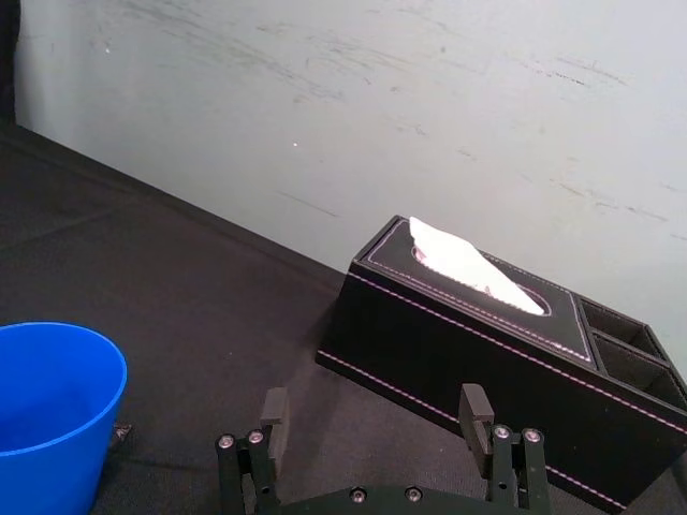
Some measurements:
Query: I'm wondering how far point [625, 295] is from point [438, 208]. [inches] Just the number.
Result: 12
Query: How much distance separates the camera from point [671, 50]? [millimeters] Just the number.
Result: 504
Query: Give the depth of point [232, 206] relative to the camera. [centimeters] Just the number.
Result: 80
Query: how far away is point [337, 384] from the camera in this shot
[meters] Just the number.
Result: 0.32
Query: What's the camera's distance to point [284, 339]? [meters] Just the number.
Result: 0.35
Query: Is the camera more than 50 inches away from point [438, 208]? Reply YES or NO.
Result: NO
